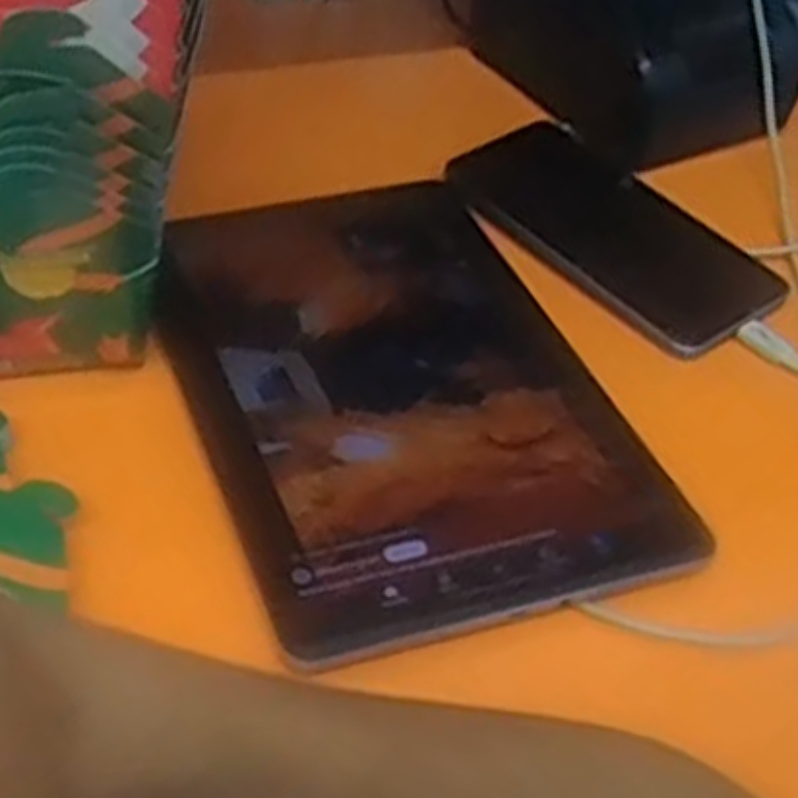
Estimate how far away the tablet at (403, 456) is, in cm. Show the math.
Edge pixels: (338, 194), (507, 618)
Actual span ≈ 18.8 cm
Apparent span = √((507 - 338)² + (618 - 194)²) = 456 px
Focal length ≈ 1240 px
Depth = focal length × actual span / apparent span = 1240 × 18.8 / 456 = 51.1 cm
